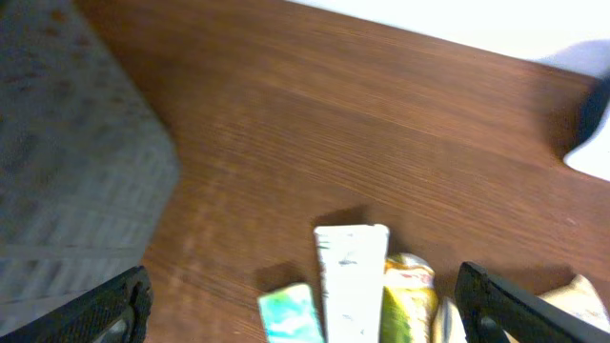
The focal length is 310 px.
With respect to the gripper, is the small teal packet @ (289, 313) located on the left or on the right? left
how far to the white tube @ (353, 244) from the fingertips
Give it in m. 0.249 m
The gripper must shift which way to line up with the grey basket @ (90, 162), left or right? left
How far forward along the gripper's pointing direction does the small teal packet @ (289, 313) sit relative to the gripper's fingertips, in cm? 14.5 cm
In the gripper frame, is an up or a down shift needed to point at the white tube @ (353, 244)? down
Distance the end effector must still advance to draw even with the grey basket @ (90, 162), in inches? 5.0 in
